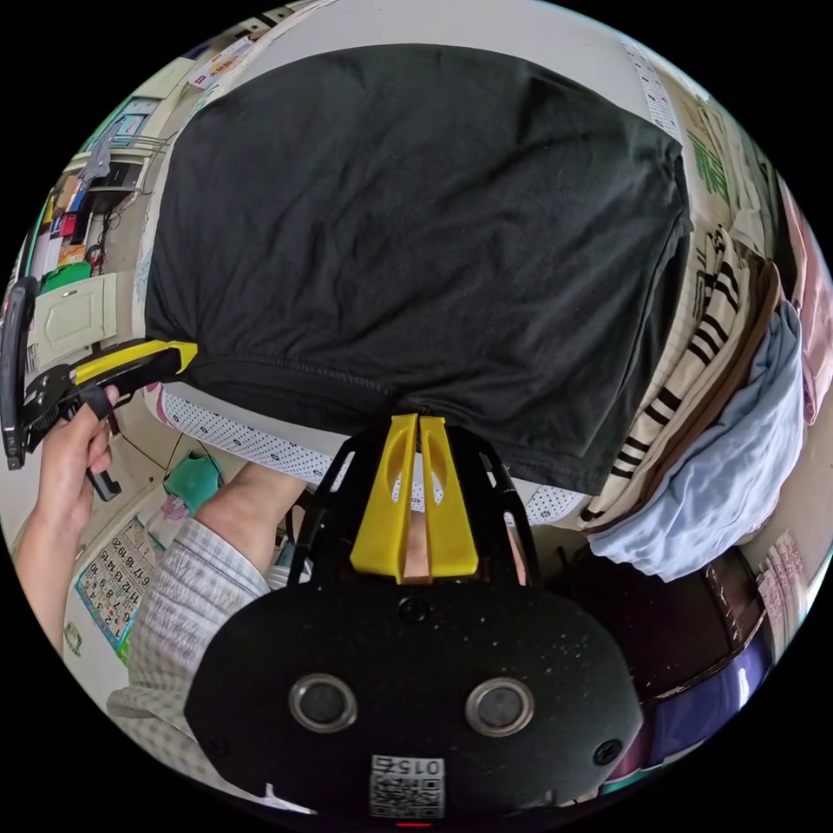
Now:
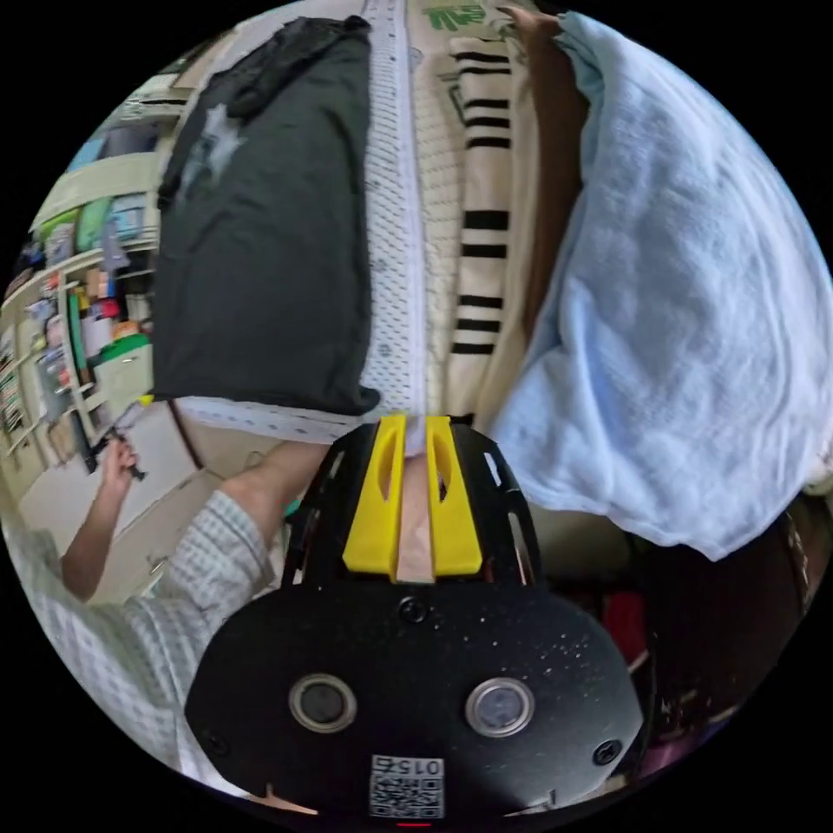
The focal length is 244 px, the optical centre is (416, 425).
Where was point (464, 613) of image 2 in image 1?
on the gripper
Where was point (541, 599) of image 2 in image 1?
on the gripper
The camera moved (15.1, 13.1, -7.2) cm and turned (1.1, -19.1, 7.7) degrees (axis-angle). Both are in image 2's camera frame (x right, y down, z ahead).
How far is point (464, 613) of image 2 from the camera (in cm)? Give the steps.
Same point in image 1: it moves with the camera, so can't triangulate
Estimated depth: about 4.4 cm
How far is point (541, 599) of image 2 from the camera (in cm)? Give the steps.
Same point in image 1: it moves with the camera, so can't triangulate
Estimated depth: about 4.5 cm
